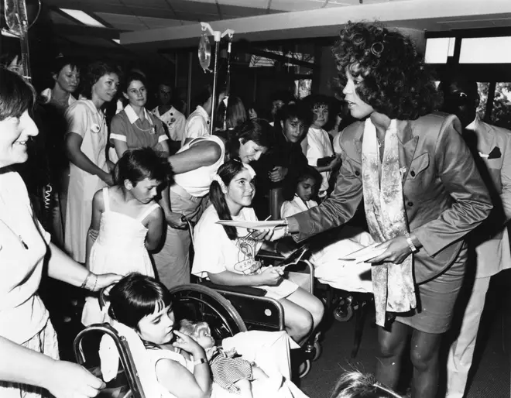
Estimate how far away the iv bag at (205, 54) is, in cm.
417.2
